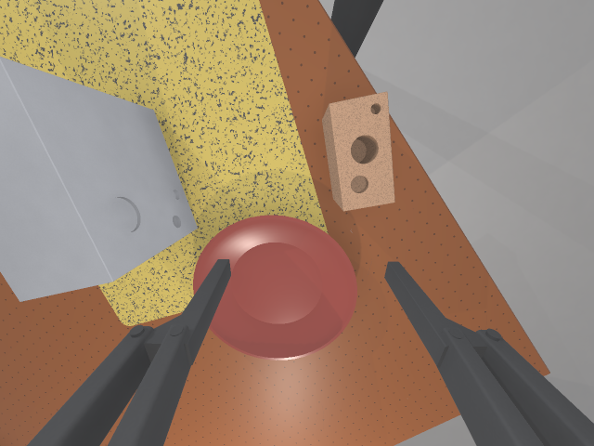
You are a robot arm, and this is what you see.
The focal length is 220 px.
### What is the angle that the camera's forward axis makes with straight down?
Approx. 16 deg

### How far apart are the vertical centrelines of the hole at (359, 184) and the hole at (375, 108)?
Approx. 0.059 m

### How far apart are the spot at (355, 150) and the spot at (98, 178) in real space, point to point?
Approx. 0.210 m

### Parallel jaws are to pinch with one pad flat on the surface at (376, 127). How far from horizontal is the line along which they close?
Approx. 90 deg

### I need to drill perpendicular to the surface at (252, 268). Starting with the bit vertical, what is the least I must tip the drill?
Approx. 0 deg

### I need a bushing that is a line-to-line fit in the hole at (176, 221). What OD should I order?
Approx. 0.014 m

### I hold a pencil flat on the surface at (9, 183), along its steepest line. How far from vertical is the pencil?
Approx. 90 deg

